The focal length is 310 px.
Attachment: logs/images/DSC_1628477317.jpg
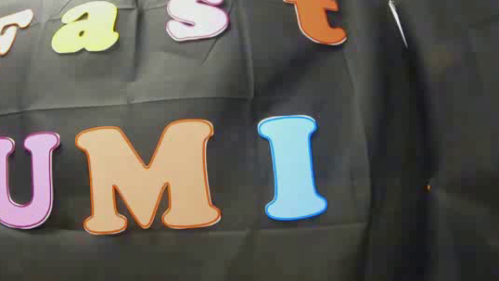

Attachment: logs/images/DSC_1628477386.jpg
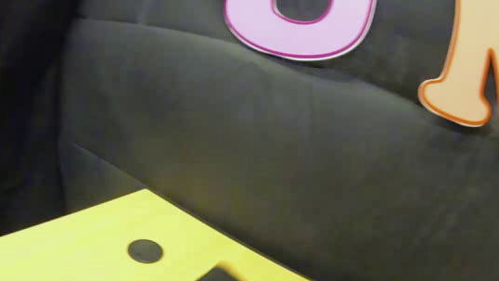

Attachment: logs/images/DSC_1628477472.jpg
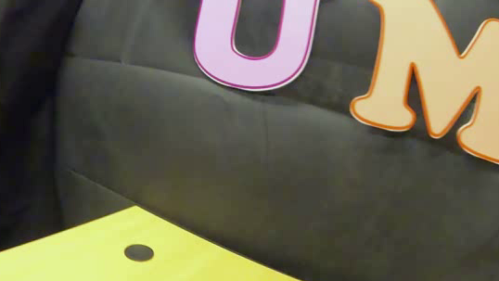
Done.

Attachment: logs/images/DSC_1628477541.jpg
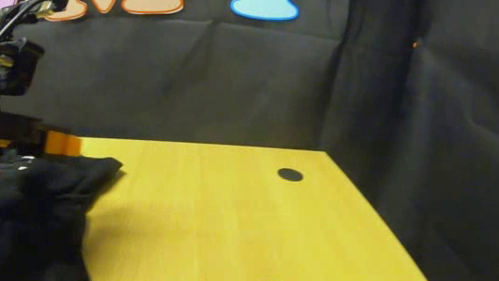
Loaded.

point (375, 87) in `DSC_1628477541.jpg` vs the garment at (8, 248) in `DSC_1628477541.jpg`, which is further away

The more distant is point (375, 87) in `DSC_1628477541.jpg`.

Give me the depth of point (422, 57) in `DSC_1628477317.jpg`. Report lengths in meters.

Roughly 0.941 m.

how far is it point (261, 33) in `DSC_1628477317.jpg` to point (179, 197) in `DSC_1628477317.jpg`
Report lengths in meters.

0.605 m or so.

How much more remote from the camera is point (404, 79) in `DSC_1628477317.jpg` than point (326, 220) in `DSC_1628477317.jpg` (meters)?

Roughly 0.206 m.

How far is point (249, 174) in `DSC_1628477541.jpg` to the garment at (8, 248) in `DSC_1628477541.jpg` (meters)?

0.432 m

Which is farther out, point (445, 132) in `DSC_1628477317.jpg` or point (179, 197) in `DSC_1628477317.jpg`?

That would be point (445, 132) in `DSC_1628477317.jpg`.

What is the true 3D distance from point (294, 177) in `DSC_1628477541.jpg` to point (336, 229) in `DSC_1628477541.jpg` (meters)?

Around 0.178 m, point to point.

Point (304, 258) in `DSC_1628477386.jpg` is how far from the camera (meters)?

Estimated at 0.466 m.

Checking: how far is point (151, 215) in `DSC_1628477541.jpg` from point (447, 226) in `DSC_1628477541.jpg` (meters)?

I'd say 0.765 m.

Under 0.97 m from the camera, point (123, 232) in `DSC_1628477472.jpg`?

Yes.

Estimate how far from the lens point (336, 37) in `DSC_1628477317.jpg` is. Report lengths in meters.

0.954 m, roughly.

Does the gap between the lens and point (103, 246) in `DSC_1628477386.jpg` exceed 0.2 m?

Yes.

